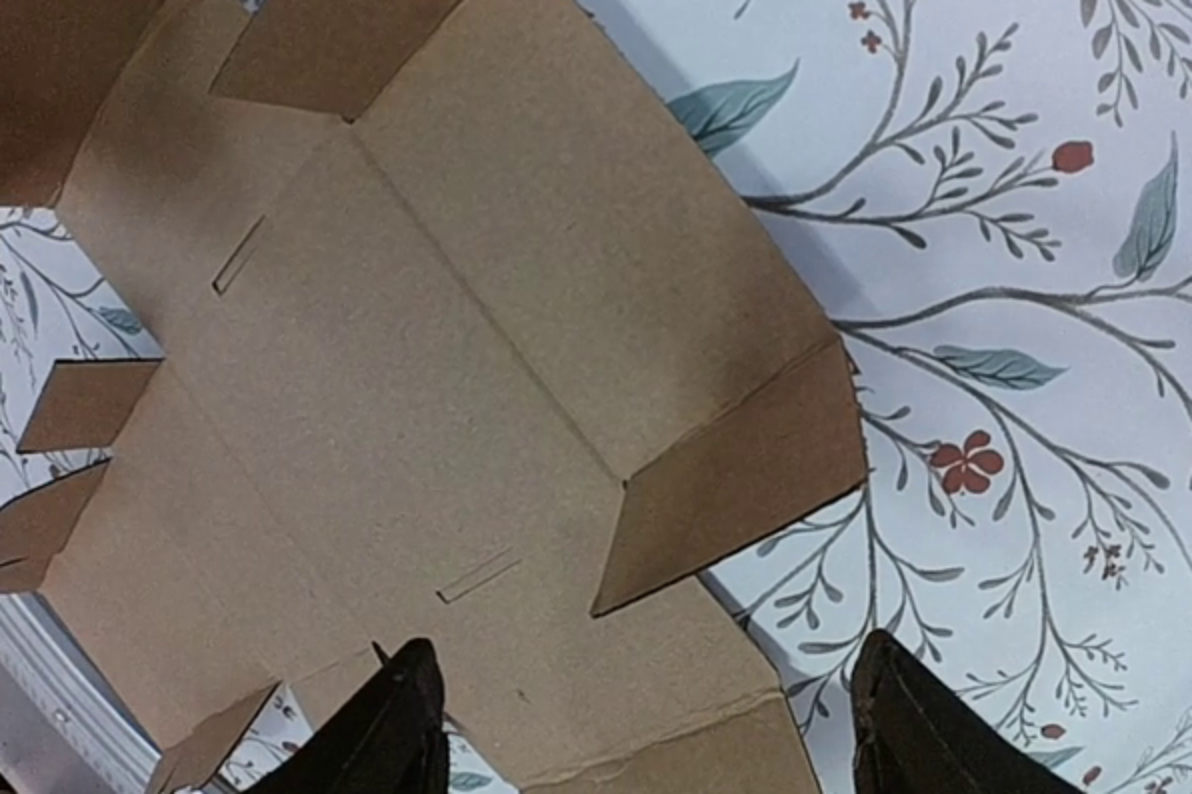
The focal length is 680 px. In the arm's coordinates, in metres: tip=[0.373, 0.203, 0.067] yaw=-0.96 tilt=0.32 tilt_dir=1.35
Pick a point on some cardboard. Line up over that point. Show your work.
Cardboard: pixel (497, 375)
Where the gripper would land: (701, 507)
Error right in the image: about -0.045 m
Error up in the image: about 0.029 m
Image right, in the arm's axes = (cos(yaw), sin(yaw)) = (cos(-0.96), sin(-0.96)) = (0.574, -0.819)
Image up, in the arm's axes = (-sin(yaw), cos(yaw)) = (0.819, 0.574)
Move = error right * image right + error up * image up = -0.045 * (0.574, -0.819) + 0.029 * (0.819, 0.574) = (-0.002, 0.054) m
New position = tip + move = (0.373, 0.203) + (-0.002, 0.054) = (0.371, 0.257) m
Length of the move = sqrt((-0.002)^2 + 0.054^2) = 0.054 m
Lined up before moving (within 0.02 m)? 0.054 >= 0.02, so no
